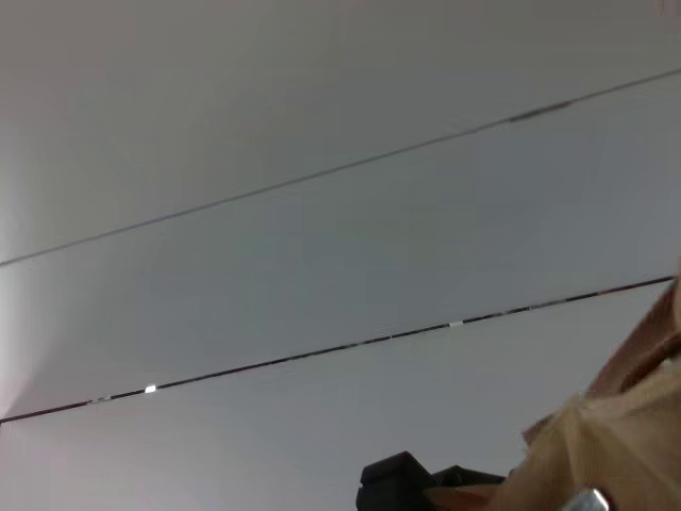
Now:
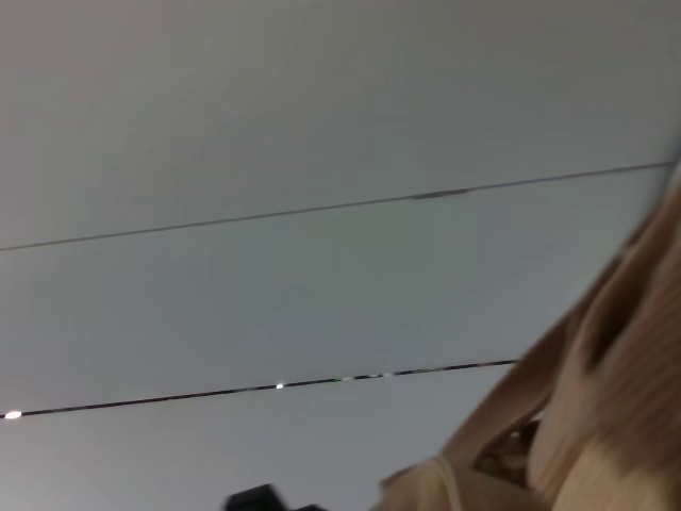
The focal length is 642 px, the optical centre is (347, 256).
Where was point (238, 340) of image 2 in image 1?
[341, 296]
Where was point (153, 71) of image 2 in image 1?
[216, 27]
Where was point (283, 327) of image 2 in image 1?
[384, 277]
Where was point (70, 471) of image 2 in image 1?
[202, 437]
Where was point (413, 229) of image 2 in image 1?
[509, 155]
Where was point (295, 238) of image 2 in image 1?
[384, 184]
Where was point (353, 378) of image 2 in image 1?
[463, 322]
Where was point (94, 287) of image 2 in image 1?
[196, 261]
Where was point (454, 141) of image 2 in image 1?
[546, 47]
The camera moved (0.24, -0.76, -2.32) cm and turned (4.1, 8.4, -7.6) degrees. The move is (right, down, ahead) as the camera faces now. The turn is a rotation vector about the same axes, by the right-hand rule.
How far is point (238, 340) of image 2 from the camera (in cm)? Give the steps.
Match in image 1: (341, 296)
Lens distortion: small
Without the rotation = (341, 296) rotated by (-4.1, -8.4, 7.6) degrees = (237, 336)
Disparity in y = 336 - 340 = -4 px, too small to triangulate
Depth by eye ~ 77.9 cm
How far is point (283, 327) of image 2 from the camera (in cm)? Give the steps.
Match in image 1: (384, 277)
Lens distortion: small
Without the rotation = (384, 277) rotated by (-4.1, -8.4, 7.6) degrees = (284, 322)
Disparity in y = 322 - 327 = -5 px, too small to triangulate
Depth by eye ~ 75.8 cm
